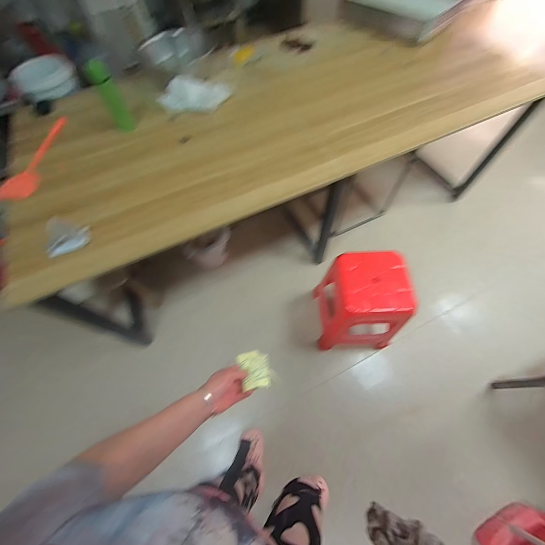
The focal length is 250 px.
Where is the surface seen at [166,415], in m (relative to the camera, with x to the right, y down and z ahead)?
(-0.182, 0.245, 0.425)

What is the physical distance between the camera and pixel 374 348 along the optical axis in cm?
134.5

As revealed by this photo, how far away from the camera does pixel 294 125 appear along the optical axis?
1.105 metres

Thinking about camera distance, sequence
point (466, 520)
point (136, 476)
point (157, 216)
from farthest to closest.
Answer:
point (466, 520)
point (157, 216)
point (136, 476)

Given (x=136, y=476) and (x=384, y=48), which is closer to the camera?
(x=136, y=476)

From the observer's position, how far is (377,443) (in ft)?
4.116

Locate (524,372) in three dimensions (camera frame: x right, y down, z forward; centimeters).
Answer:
(120.3, 47.7, 118.5)

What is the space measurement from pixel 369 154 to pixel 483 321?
111.8 centimetres

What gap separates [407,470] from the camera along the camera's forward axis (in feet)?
3.865

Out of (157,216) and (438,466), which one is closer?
(157,216)

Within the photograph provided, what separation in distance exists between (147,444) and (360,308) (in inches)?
31.18

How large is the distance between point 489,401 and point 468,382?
0.105m

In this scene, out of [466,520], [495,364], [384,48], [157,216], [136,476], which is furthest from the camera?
[384,48]

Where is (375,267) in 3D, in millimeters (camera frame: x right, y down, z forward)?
(418, -21, 1011)

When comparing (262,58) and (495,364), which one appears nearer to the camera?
(495,364)

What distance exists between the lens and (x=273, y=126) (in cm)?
110.4

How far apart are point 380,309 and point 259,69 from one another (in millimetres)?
1398

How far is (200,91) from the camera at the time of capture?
1.209 meters

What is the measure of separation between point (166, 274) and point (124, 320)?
15.46 inches

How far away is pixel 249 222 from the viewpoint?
5.532 ft

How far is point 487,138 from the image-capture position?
57.88 inches

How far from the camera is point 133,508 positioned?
9.03 inches

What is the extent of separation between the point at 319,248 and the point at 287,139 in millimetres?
623
